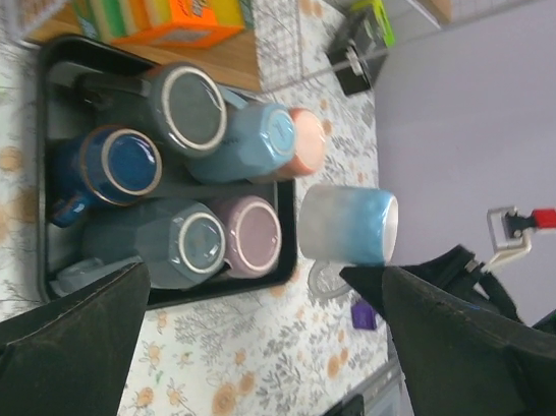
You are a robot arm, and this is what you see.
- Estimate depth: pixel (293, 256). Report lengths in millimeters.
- Looks like 561 mm.
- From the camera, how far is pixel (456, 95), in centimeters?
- Its depth is about 80.1 cm.
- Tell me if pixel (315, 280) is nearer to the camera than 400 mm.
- no
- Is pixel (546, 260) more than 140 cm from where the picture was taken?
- no
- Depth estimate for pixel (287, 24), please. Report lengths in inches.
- About 24.5 in.
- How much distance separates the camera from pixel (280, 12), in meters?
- 0.609 m or so.
